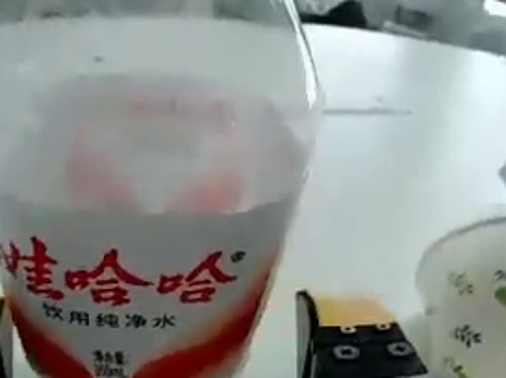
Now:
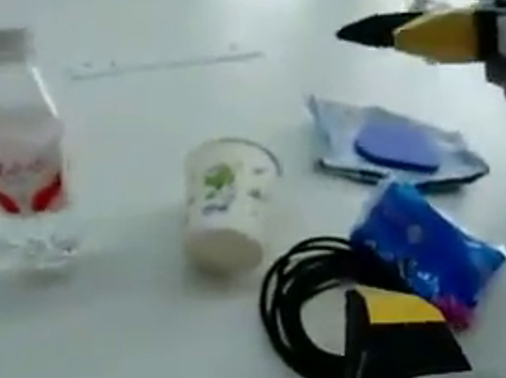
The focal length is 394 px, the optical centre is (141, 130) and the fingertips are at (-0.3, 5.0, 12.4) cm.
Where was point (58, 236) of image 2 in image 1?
out of view
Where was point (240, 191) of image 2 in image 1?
out of view
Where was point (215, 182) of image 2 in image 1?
out of view
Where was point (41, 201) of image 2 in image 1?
out of view
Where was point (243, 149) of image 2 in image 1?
out of view
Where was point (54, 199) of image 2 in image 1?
[211, 368]
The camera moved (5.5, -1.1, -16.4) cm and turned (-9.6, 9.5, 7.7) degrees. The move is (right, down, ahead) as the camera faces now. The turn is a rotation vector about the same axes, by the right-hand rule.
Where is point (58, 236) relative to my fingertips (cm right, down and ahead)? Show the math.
In image 1: out of view, so can't triangulate
Depth by eye ≈ 25.5 cm
Right of the camera ≈ -5.6 cm
Down from the camera ≈ 7.1 cm
From the fingertips = (right, down, depth) − fingertips = (-5.6, 7.1, 25.5) − (-0.3, 5.0, 12.4) = (-5.3, 2.1, 13.1) cm
Between the fingers? no
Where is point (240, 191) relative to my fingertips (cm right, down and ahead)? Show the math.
In image 1: out of view, so can't triangulate
Depth by eye ≈ 25.5 cm
Right of the camera ≈ 6.6 cm
Down from the camera ≈ 4.1 cm
From the fingertips = (right, down, depth) − fingertips = (6.6, 4.1, 25.5) − (-0.3, 5.0, 12.4) = (6.9, -0.9, 13.1) cm
Between the fingers? no
